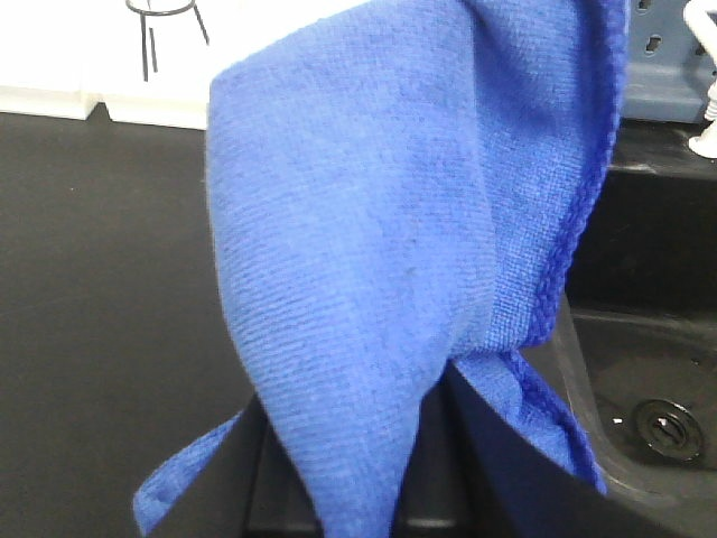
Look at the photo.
Question: What is the distance between the camera and the spot at pixel column 196, row 34? Give it in cm. Leave out the unit.
Answer: 70.9

Question: What's the camera's distance to the spot at pixel column 225, row 104? Give it in cm. Leave out the unit.
Answer: 9.9

Question: I want to know how far the spot at pixel column 534, row 29 is from the camera. Give it in cm. Leave out the unit.
Answer: 10.6

Question: Need the farther of the spot at pixel column 91, row 213 and the spot at pixel column 597, row 148 from the camera.
Answer: spot at pixel column 91, row 213

Question: Depth of the spot at pixel column 64, row 197 from the viewer? Give it in cm. Leave out the unit.
Answer: 59.3

Question: What distance separates the spot at pixel column 359, row 470 from the camera? Give it in cm. Leave out the unit.
Answer: 8.1

Question: what's the real distance the spot at pixel column 196, row 34 to the spot at pixel column 359, row 470
Give it in cm. Leave out the unit.
Answer: 72.8

